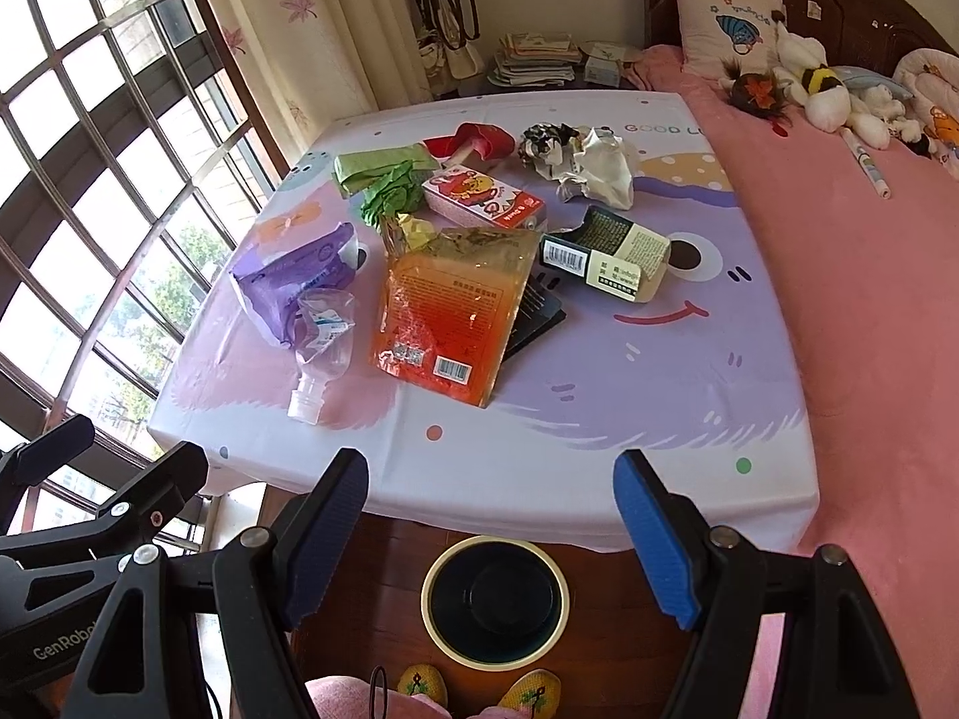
How broad is the packet at [453, 296]? Answer in m. approx. 0.113 m
